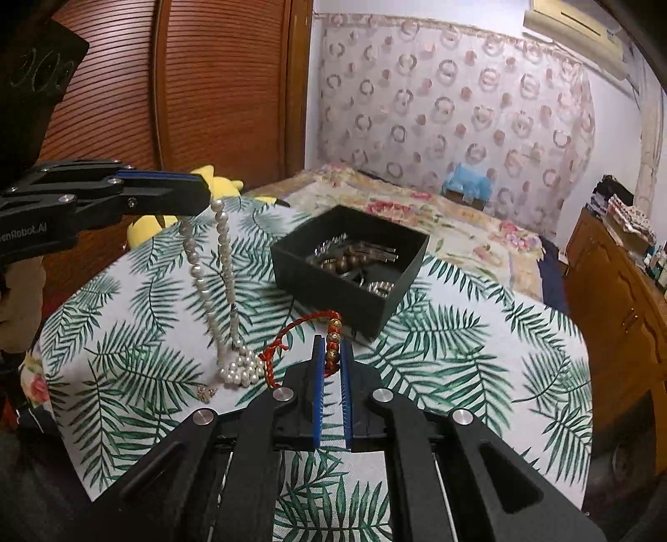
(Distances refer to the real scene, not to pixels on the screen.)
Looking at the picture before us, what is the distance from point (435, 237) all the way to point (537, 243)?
0.635 meters

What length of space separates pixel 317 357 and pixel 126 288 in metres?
0.323

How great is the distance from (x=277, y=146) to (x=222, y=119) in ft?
1.341

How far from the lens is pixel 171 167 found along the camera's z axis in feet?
2.558

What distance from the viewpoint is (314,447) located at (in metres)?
0.067

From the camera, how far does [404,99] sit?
1570mm

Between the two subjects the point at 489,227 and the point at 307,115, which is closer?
the point at 489,227

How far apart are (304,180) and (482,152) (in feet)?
4.500

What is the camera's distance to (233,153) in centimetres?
101.7

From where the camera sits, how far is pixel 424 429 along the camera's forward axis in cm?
6.1

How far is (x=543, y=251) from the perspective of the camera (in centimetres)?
95.7

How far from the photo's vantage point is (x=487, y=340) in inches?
9.29

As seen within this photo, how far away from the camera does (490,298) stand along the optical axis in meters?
0.284

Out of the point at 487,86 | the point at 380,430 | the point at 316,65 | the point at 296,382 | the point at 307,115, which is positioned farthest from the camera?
the point at 307,115

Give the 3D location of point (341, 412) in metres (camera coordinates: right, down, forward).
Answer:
(0.007, 0.103, 0.182)

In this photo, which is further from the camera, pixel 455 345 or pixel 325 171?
pixel 325 171

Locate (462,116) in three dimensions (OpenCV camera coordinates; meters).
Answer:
(0.967, -1.220, 1.435)

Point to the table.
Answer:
(459, 355)
